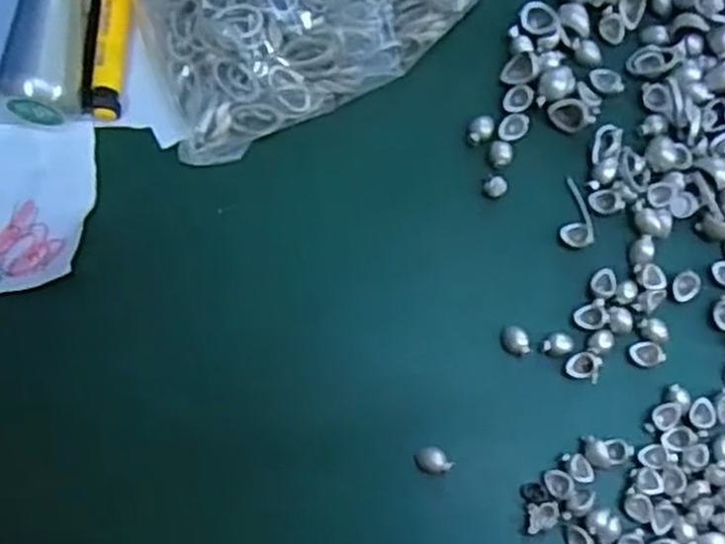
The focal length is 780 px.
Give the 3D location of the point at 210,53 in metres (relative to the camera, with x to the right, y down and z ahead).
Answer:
(-0.044, -0.062, 0.246)

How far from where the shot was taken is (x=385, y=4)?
25.3 centimetres

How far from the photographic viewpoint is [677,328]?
24.2 centimetres

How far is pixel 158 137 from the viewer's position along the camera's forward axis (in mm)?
252

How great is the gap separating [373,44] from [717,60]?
0.113 metres

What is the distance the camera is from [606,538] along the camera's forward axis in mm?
221

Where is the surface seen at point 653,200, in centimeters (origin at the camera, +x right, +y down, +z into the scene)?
(9.3, -2.2, 25.0)

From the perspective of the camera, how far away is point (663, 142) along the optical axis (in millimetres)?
253

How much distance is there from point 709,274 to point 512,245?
0.064m

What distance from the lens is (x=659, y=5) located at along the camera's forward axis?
0.881ft

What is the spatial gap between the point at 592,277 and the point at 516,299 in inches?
0.98

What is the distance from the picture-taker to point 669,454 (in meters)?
0.229

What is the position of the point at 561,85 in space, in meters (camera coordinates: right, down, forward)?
(0.064, -0.058, 0.256)

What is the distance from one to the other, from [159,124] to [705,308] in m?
0.179

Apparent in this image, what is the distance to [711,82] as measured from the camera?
26.1 cm

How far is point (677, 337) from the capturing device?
24.2 cm

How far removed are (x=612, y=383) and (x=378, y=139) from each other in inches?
4.18

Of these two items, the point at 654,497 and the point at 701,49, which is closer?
the point at 654,497

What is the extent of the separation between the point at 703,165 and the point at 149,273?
0.576ft

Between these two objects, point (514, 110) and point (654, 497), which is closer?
point (654, 497)
